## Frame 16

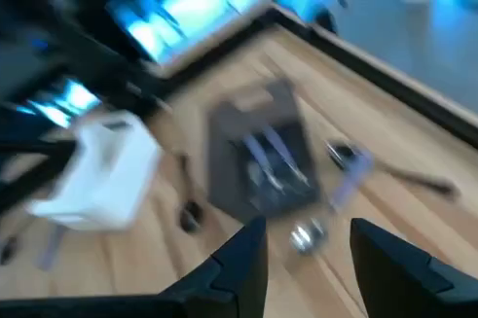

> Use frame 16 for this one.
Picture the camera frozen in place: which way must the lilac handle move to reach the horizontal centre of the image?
left
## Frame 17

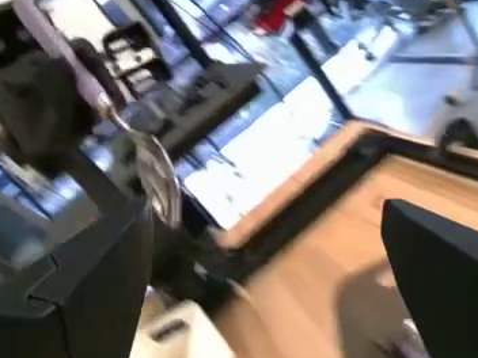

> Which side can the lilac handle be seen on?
left
